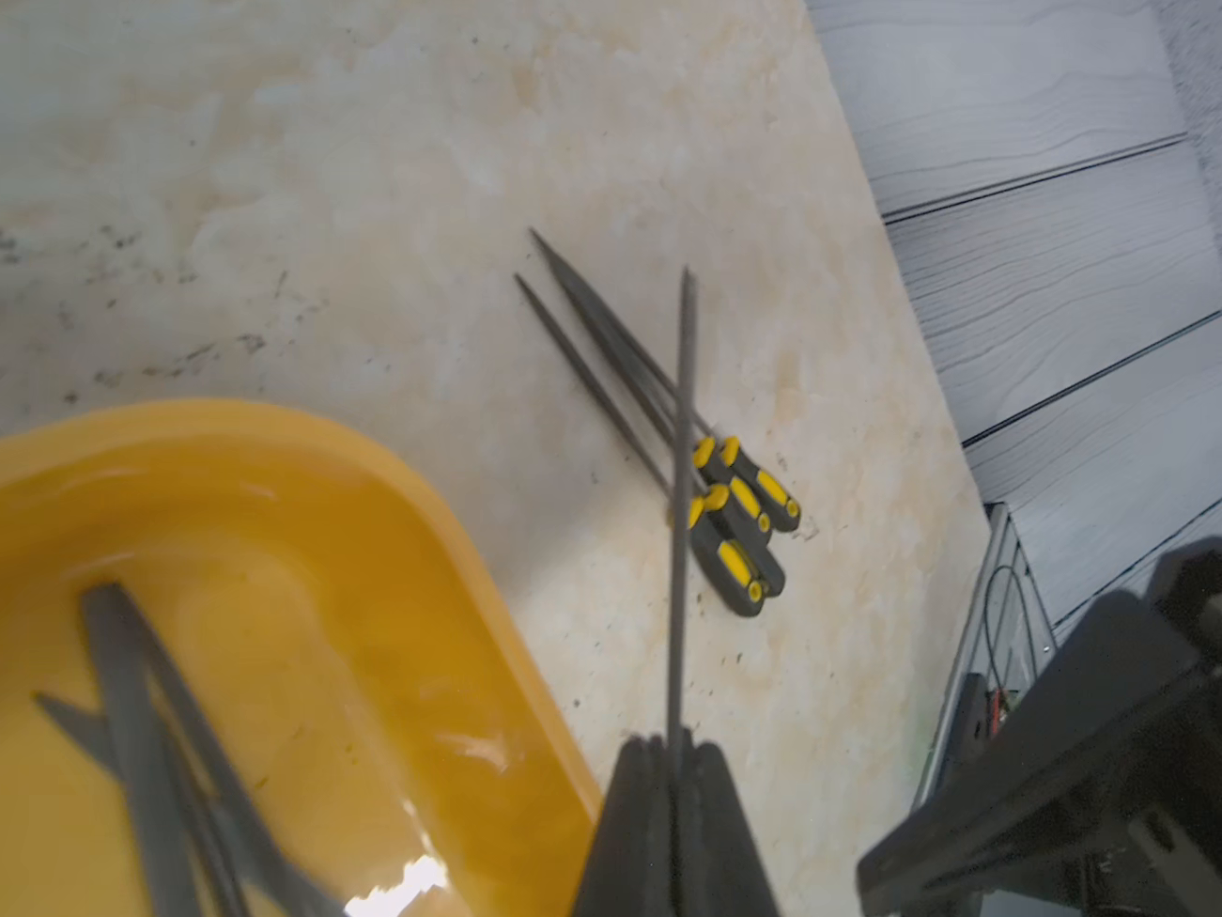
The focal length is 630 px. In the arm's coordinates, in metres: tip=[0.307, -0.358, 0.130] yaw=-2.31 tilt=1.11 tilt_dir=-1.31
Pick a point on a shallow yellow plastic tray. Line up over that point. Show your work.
Shallow yellow plastic tray: pixel (351, 478)
Going straight down, the gripper lands at: (342, 710)
Offset right in the picture ≈ -0.028 m
Offset up in the picture ≈ 0.042 m
Picture right, in the arm's axes = (cos(yaw), sin(yaw)) = (cos(-2.31), sin(-2.31)) = (-0.674, -0.739)
Picture up, in the arm's axes = (-sin(yaw), cos(yaw)) = (0.739, -0.674)
Move = offset right · picture right + offset up · picture up = -0.028 · (-0.674, -0.739) + 0.042 · (0.739, -0.674) = (0.050, -0.008) m
Target = tip + move = (0.307, -0.358) + (0.050, -0.008) = (0.357, -0.366) m
Length of the move = √(0.050² + (-0.008)²) = 0.051 m
Lined up before the move (within 0.02 m)? 0.051 ≥ 0.02, so no
